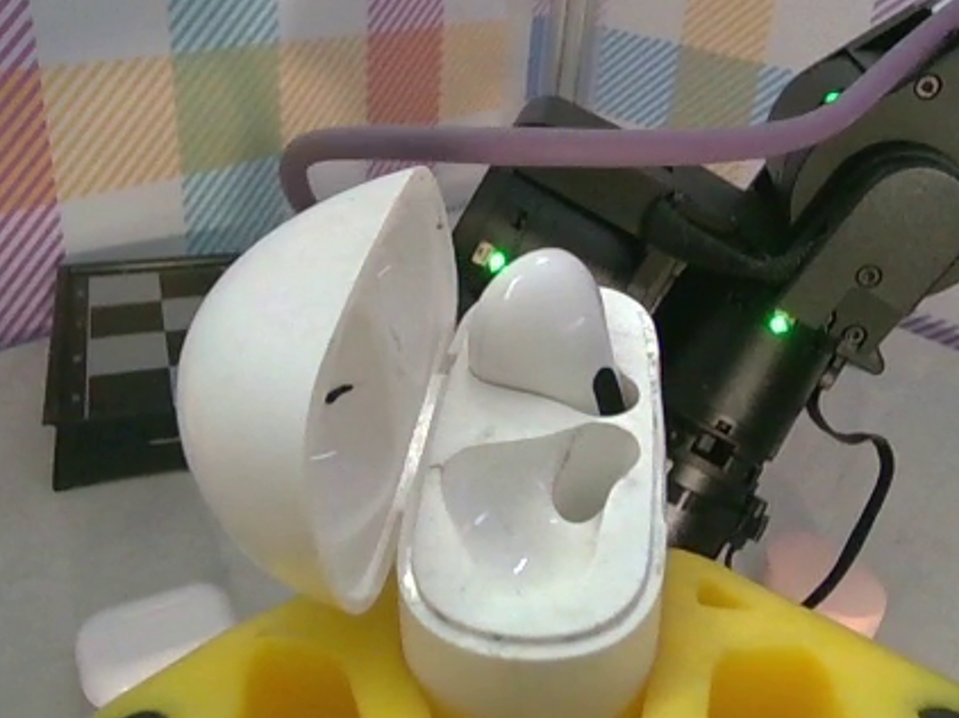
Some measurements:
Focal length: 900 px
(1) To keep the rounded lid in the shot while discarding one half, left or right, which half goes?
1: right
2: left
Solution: 1
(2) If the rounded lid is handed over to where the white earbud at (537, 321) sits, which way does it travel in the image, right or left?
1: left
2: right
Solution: 2
